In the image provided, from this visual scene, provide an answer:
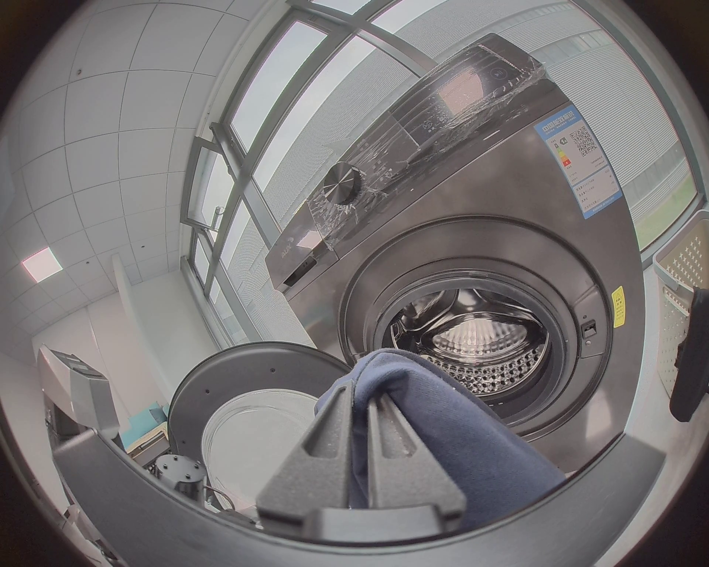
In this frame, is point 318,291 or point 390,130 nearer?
point 390,130

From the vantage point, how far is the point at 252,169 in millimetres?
1445

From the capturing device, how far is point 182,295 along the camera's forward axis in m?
2.949

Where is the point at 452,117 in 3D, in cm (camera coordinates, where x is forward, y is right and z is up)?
(14.8, 10.2, 17.5)

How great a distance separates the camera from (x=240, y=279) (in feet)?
7.286

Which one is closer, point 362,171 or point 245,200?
point 362,171

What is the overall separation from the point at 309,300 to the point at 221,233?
2.385 meters

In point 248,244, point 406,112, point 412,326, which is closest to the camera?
point 406,112

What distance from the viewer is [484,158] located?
15.5 centimetres

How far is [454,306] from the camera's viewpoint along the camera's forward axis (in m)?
0.518

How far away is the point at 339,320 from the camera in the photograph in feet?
1.187

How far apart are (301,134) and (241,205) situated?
100.5 centimetres

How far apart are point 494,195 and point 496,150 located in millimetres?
49

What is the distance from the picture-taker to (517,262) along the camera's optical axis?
0.180m

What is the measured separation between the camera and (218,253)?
2295 mm

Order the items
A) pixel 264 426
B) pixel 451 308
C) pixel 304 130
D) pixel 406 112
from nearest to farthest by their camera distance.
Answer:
pixel 406 112 → pixel 264 426 → pixel 451 308 → pixel 304 130

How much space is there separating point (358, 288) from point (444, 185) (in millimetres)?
198

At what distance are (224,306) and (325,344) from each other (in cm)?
319.7

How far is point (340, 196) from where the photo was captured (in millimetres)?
247

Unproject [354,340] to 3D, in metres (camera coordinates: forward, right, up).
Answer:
(0.370, -0.002, -0.113)

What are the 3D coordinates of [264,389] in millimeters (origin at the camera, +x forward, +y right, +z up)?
(292, -160, -189)

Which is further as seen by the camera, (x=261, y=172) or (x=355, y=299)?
(x=261, y=172)

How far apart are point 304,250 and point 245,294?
2351mm
